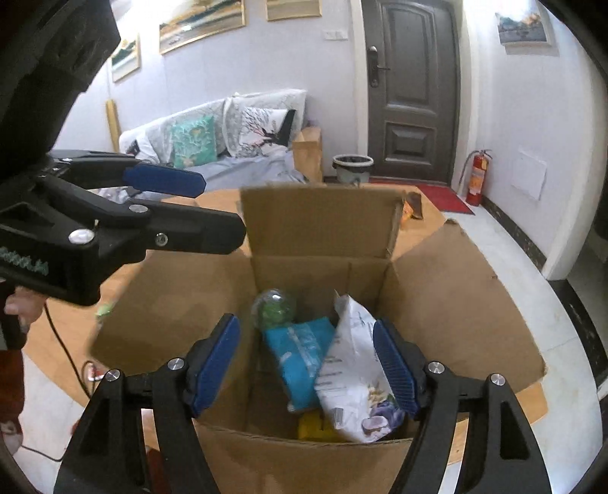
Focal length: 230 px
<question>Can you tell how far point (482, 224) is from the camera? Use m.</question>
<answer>1.374 metres</answer>
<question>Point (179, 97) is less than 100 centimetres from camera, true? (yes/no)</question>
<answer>no</answer>
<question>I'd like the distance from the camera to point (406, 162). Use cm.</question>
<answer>188.4 centimetres</answer>
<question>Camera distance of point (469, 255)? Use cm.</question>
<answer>14.3 centimetres</answer>
